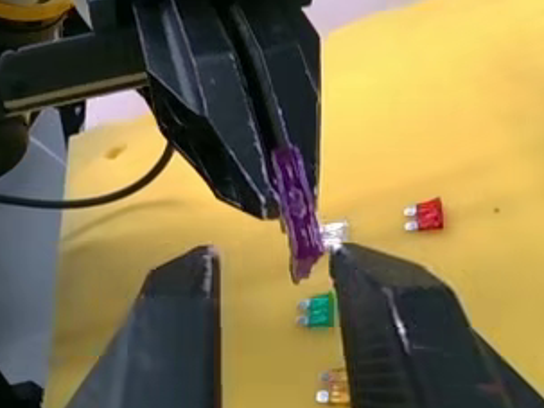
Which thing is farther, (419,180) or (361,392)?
(419,180)

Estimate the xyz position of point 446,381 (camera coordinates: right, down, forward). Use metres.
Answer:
(0.017, 0.017, 0.068)

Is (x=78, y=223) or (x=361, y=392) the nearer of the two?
(x=361, y=392)

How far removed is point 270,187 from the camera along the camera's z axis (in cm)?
11.9

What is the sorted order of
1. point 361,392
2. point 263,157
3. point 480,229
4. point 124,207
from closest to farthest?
point 361,392, point 263,157, point 480,229, point 124,207

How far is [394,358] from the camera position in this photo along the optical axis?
7.2 cm

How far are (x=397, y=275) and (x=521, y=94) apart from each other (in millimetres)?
359

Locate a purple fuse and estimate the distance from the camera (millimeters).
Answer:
[298, 211], 116 millimeters

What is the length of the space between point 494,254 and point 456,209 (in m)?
0.04

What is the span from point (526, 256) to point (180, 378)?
0.975 feet

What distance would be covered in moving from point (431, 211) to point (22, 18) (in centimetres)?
21.6

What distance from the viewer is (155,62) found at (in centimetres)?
14.7

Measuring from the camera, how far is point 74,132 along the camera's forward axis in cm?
53.8

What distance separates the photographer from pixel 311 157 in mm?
125

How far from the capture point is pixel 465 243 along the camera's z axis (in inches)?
13.79

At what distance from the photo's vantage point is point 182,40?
0.15m

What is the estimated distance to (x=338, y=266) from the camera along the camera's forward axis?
9.8cm

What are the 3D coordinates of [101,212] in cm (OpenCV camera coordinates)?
(-11.2, 0.6, 45.2)
